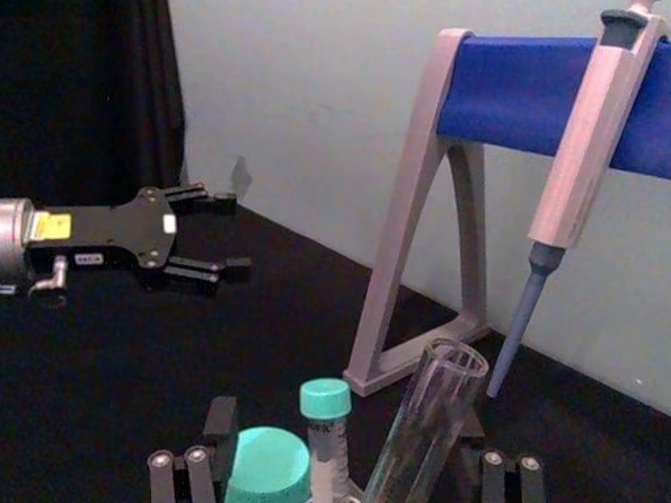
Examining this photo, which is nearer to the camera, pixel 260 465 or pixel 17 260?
pixel 260 465

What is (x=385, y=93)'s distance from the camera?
1.846ft

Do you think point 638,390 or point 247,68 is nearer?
point 638,390

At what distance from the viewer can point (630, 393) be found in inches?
16.91

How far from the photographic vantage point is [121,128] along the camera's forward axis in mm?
937

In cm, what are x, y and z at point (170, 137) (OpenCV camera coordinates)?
(-30.6, -21.2, 94.4)

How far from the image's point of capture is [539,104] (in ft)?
1.017

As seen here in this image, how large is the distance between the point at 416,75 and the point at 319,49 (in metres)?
0.157

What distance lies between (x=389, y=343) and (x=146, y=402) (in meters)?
0.218

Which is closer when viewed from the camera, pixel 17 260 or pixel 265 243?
pixel 17 260

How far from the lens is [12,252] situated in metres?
0.327

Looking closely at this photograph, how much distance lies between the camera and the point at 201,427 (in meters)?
0.366

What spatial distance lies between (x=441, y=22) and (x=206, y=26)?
465 millimetres

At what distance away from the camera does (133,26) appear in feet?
2.822

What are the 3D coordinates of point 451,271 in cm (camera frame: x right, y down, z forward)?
(12.2, 2.1, 55.2)

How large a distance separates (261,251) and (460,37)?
39.8 centimetres

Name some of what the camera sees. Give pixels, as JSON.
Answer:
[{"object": "tube", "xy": [426, 427]}]

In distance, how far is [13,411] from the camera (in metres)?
0.371
